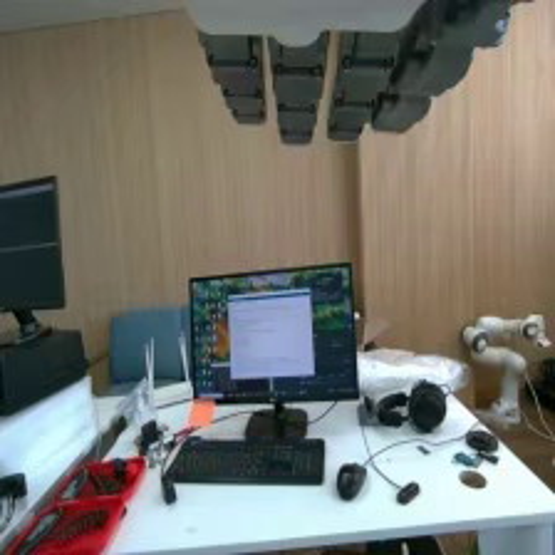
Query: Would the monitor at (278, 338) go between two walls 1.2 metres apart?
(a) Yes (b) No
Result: a
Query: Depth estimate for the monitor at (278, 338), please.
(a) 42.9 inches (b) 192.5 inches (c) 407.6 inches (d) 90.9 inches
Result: a
